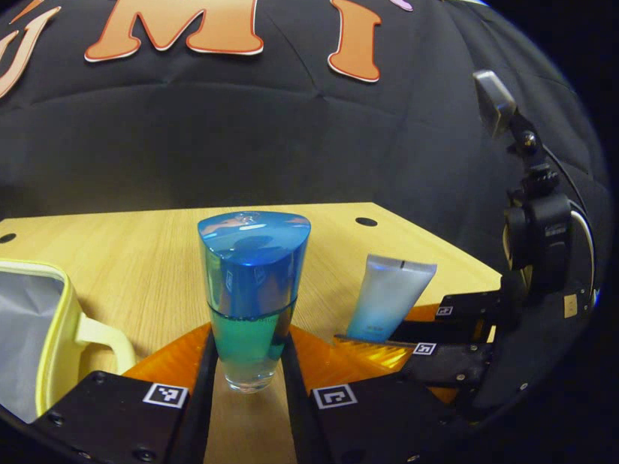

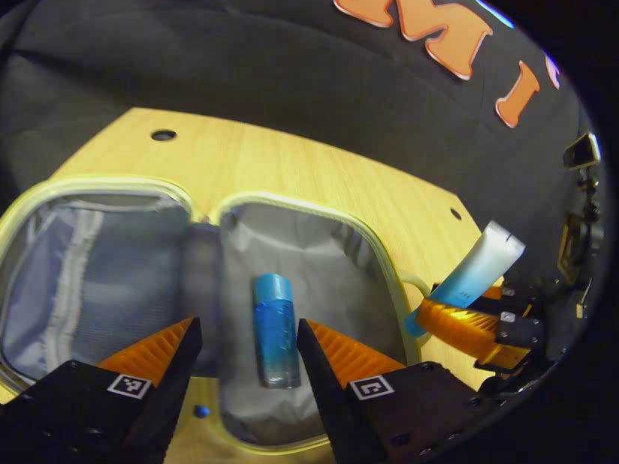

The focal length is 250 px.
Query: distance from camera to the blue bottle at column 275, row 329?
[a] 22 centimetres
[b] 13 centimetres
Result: [a]
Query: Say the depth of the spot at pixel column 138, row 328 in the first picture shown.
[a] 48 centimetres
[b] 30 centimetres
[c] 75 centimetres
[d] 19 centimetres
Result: [d]
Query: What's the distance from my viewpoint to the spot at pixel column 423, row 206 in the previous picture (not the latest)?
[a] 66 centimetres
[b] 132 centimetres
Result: [a]
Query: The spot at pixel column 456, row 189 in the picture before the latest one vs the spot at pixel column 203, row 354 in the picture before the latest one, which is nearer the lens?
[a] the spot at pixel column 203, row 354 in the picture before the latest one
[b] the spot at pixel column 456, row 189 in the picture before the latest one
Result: [a]
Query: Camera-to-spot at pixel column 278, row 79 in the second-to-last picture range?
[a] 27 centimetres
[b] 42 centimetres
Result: [b]
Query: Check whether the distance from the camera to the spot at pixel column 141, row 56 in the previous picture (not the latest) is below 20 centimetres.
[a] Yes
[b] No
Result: [b]
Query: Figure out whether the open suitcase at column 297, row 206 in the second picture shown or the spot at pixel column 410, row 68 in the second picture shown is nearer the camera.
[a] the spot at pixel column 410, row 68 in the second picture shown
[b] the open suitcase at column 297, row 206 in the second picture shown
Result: [b]
